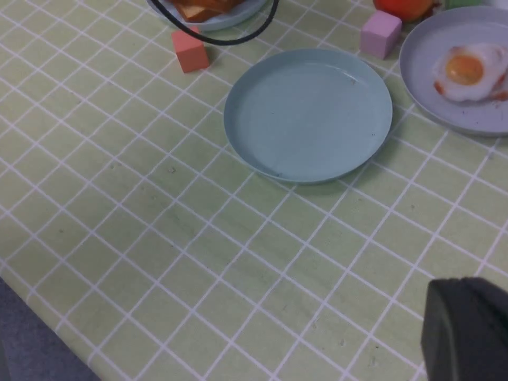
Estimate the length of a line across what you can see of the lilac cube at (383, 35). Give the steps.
Actual size ~ 4.2 cm
Endpoints: (362, 27), (396, 41)
Size in pixels = sqrt((396 - 362)**2 + (41 - 27)**2) = 37 px
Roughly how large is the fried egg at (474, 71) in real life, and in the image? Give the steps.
Actual size ~ 7.7 cm
Endpoints: (433, 73), (506, 71)
Size in pixels = sqrt((506 - 433)**2 + (73 - 71)**2) = 73 px
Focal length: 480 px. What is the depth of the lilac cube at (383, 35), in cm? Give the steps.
Distance from the camera = focal length * actual size / size in pixels = 480 * 4.2 / 37 = 54.5 cm
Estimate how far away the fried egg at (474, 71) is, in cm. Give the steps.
Distance from the camera = focal length * actual size / size in pixels = 480 * 7.7 / 73 = 50.6 cm
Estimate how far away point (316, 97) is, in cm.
56.1
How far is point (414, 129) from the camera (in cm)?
52.8
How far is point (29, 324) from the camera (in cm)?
124.7
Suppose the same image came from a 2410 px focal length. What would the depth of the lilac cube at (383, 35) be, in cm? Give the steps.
Distance from the camera = focal length * actual size / size in pixels = 2410 * 4.2 / 37 = 273.6 cm
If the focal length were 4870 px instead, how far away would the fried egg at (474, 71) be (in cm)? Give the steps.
Distance from the camera = focal length * actual size / size in pixels = 4870 * 7.7 / 73 = 513.7 cm
